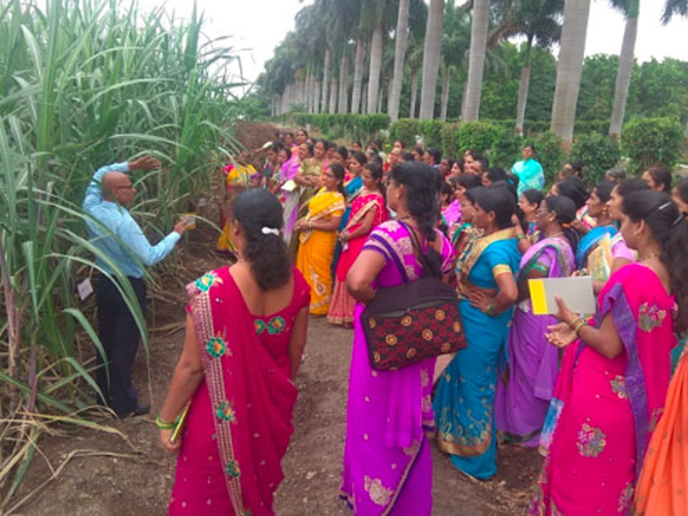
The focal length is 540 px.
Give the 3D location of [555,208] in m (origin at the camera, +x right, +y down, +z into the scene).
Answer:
(1.16, -0.27, 2.98)

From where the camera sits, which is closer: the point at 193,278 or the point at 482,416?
the point at 482,416

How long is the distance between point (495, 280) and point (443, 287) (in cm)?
66

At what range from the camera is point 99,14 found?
3.05 m

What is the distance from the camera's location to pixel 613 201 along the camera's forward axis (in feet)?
7.90

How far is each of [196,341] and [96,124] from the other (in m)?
1.45

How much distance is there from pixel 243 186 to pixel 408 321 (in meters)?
3.40

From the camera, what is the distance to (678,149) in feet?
27.1

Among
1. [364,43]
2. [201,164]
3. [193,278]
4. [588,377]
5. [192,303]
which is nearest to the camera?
[192,303]

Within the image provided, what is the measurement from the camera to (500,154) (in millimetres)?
11057

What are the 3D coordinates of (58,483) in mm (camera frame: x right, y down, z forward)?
(-1194, 943, 2278)

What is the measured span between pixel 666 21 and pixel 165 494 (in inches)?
1036

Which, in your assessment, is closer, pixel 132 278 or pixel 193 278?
pixel 132 278

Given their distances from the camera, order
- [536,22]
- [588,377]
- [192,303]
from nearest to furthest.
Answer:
1. [192,303]
2. [588,377]
3. [536,22]

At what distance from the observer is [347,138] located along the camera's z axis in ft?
86.7

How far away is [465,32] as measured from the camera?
35.7m

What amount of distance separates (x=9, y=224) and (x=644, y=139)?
8.72m

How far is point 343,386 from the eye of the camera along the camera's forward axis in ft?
12.2

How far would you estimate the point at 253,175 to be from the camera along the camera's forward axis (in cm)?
496

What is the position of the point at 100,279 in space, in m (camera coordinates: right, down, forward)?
(-1.27, 0.11, 2.81)

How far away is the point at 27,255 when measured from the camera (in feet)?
6.40

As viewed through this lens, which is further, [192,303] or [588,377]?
[588,377]

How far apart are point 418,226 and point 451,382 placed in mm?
1125
